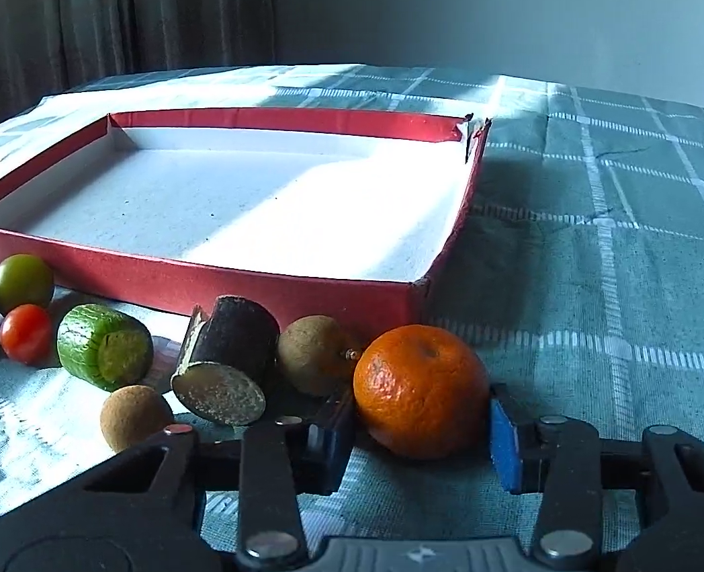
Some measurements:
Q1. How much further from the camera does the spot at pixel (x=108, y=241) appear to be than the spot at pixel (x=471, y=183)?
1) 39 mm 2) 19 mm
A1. 1

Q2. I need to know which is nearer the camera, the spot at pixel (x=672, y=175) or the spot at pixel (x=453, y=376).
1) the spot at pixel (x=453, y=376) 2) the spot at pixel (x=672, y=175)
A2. 1

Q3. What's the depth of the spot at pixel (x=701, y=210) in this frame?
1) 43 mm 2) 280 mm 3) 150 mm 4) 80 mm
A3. 2

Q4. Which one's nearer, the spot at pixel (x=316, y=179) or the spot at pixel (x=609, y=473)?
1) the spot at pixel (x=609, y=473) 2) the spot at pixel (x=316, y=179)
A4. 1

